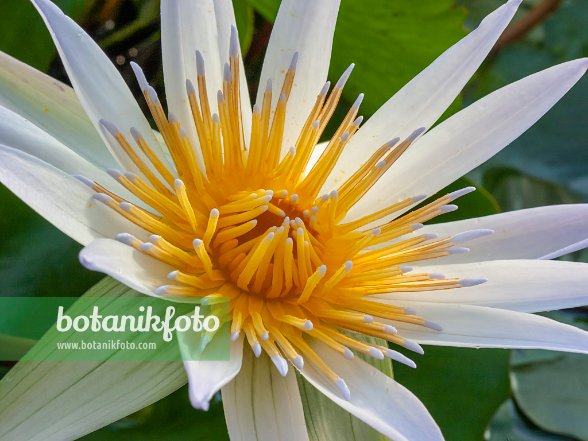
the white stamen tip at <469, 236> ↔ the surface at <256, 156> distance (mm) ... 33
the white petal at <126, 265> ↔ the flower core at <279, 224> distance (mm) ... 26
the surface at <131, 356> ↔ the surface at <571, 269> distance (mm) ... 62
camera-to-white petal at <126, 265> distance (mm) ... 79
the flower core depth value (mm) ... 97
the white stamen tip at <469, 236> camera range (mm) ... 92
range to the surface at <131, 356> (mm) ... 85
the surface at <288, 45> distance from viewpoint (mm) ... 104
